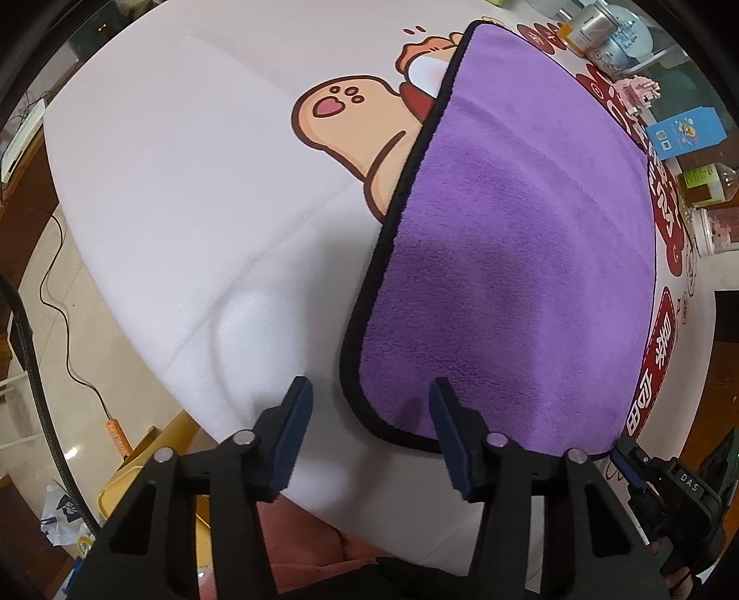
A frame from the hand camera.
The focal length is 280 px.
Q: Find the purple towel and give the pixel.
A: [517, 259]
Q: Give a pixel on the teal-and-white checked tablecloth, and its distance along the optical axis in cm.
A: Not in the image
Q: how far is the spot at pixel [474, 370] from the round white table seen at [185, 194] in real life
A: Around 17.4 cm
